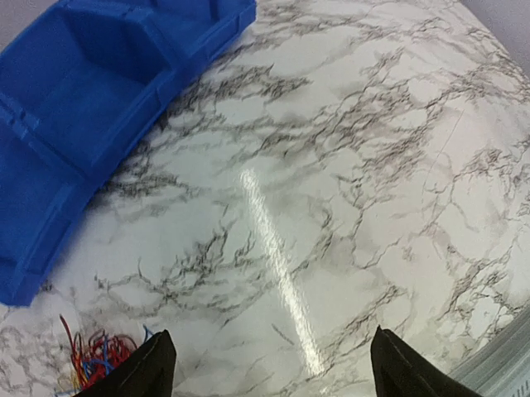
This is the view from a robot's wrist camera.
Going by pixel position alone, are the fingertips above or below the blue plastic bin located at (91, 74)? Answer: below
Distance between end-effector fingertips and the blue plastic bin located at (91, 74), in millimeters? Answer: 426 millimeters
